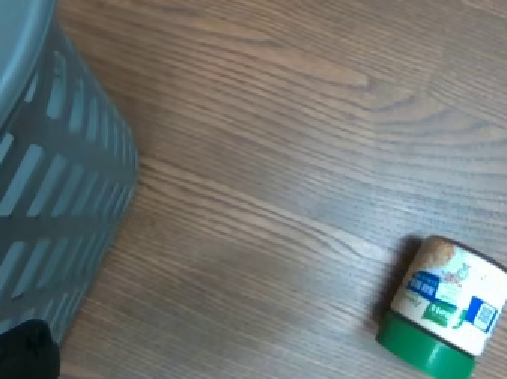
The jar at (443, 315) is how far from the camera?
I'd say 0.307 m.
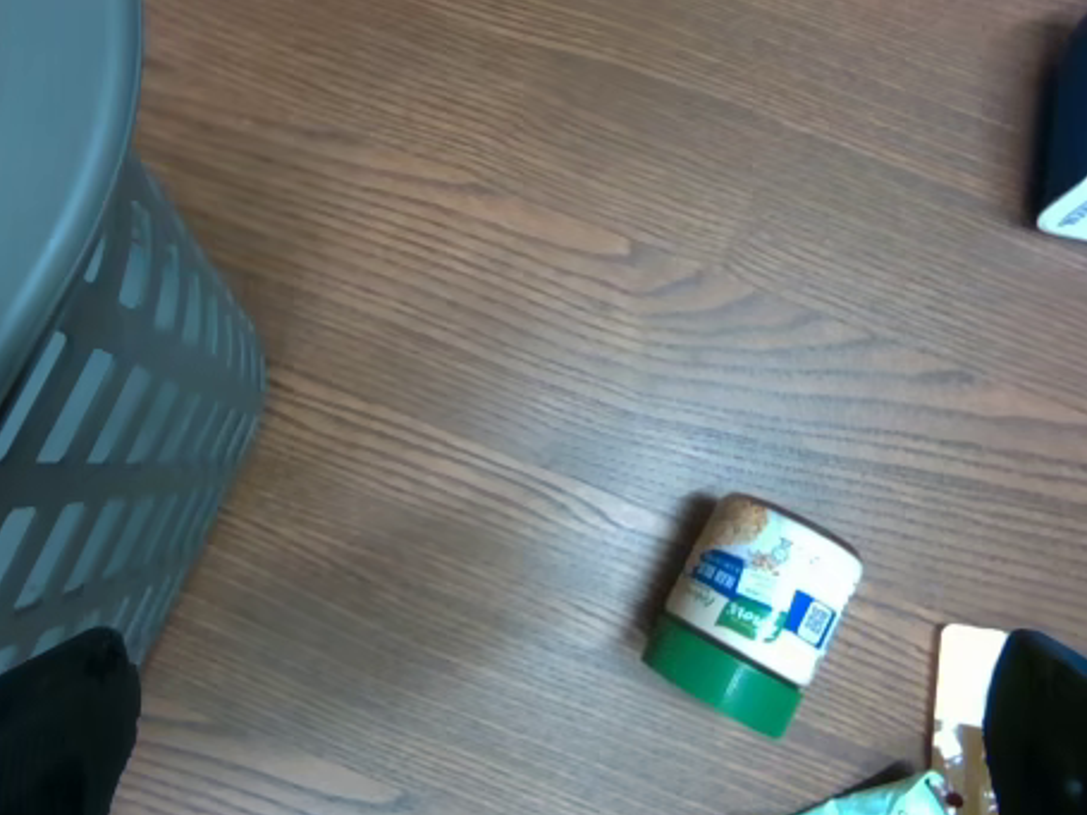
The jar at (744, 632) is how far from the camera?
I'd say 0.306 m.
